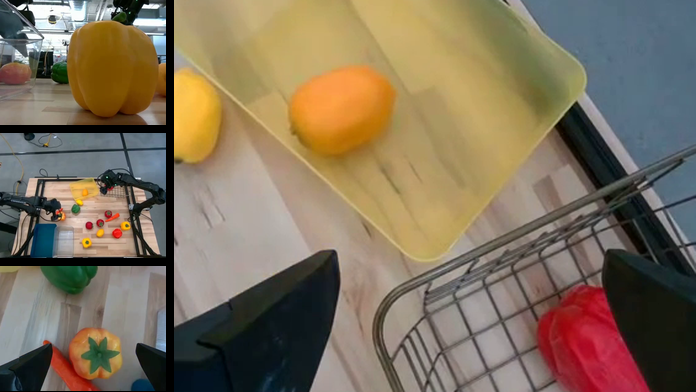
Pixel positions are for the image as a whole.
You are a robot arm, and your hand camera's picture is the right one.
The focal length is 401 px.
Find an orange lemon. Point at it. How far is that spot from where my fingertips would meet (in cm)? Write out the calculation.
Where the fingertips would meet: at (474, 269), depth ≈ 10.9 cm
Orange lemon: at (342, 108), depth ≈ 27.6 cm
Ahead = object depth - fingertip depth = 27.6 - 10.9 = 16.7 cm
Right of the fingertips ≈ -7.6 cm
Down from the fingertips ≈ -8.3 cm
Total distance = √(ahead² + right² + down²) = √(16.7² + (-7.6)² + (-8.3)²) = 20.1 cm
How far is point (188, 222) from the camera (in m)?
0.298
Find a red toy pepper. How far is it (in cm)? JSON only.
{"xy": [596, 346], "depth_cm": 23.9}
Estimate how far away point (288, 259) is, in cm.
30.0
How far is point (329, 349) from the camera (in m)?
0.288
